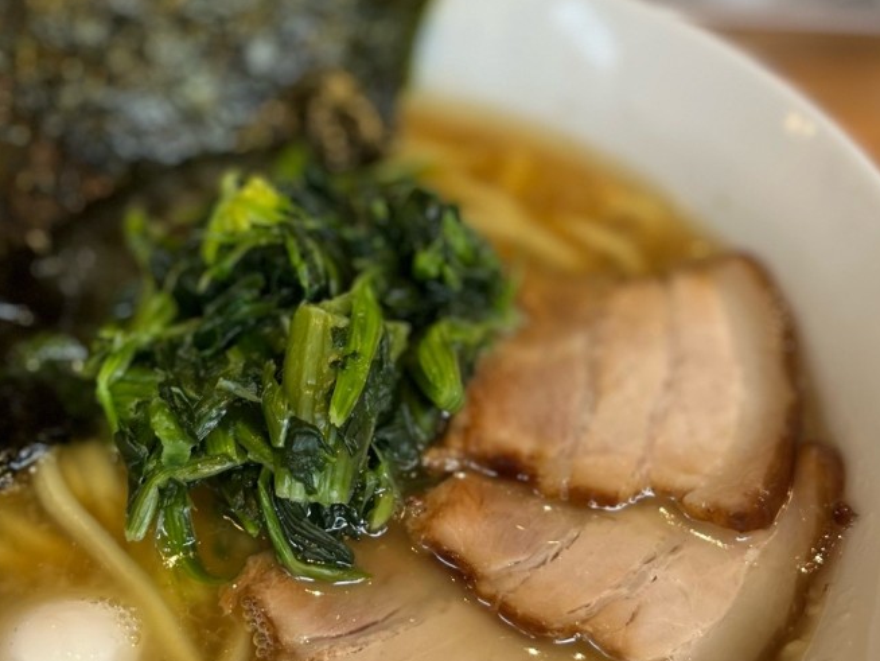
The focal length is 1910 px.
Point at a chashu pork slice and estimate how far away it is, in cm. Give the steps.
Pixel: (641, 580)
Edge pixels: (413, 532), (801, 602)
Span in the image = √((801 - 413)² + (602 - 532)²) = 394 px
Physical span ≈ 6.0 cm
Depth = focal length · physical span / span in the image = 1910 · 6.0 / 394 = 29.1 cm
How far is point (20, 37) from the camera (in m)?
0.362
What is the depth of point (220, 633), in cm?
29.6
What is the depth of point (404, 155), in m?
0.382
